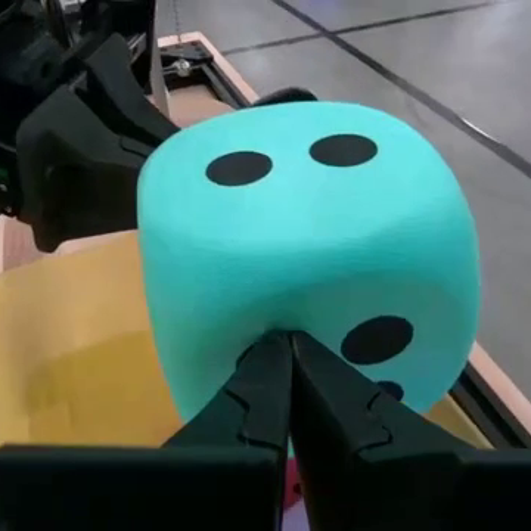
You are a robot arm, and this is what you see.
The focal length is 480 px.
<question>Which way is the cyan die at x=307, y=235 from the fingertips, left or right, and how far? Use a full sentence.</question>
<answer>Compared with the fingertips, the cyan die at x=307, y=235 sits off to the side by 0.3cm to the right.</answer>
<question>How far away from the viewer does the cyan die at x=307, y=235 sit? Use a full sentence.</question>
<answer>The depth at the cyan die at x=307, y=235 is 10.3cm.</answer>
